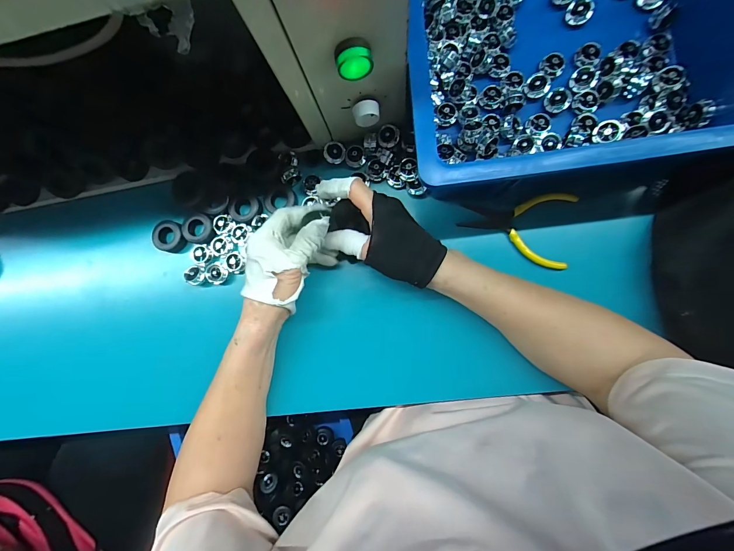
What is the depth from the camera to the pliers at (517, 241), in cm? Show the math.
Edges: (457, 224), (578, 198)
Real size across the line of sight: about 13.4 cm
Apparent size = sqrt((578 - 457)^2 + (224 - 198)^2) = 124 px
Focal length: about 330 px
Depth = focal length * real size / apparent size = 330 * 13.4 / 124 = 35.7 cm
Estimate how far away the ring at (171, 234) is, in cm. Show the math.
Edges: (151, 239), (185, 239)
Real size across the line of sight: about 4.1 cm
Apparent size = 185 - 151 = 34 px
Depth = focal length * real size / apparent size = 330 * 4.1 / 34 = 39.8 cm
